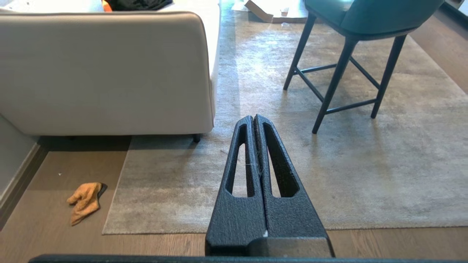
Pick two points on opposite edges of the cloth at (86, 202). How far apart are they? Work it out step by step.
True size ≈ 12.7 cm
Endpoints: (77, 187), (93, 212)
Apparent size = √((93 - 77)² + (212 - 187)²) = 30 px
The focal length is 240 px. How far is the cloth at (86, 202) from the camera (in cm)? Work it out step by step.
Distance from the camera = focal length × true size / apparent size = 240 × 12.7 / 30 = 101.6 cm
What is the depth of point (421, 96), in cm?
142.4
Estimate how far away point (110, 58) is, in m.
0.75
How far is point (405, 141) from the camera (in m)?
1.22
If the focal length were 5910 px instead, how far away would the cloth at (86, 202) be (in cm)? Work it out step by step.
Distance from the camera = focal length × true size / apparent size = 5910 × 12.7 / 30 = 2501.9 cm
